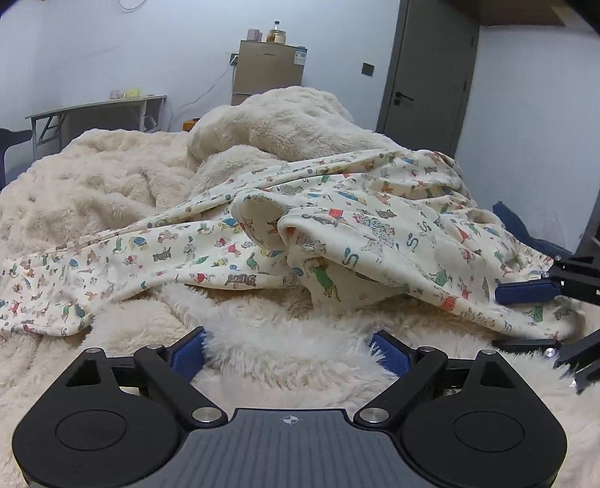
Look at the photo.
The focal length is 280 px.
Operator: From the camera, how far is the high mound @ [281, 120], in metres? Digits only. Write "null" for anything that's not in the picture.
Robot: 0.43
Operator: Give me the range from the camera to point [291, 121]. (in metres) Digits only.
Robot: 0.43
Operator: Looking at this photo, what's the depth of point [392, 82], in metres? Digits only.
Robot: 1.59
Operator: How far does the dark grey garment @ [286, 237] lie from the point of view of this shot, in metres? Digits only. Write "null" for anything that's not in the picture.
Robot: null
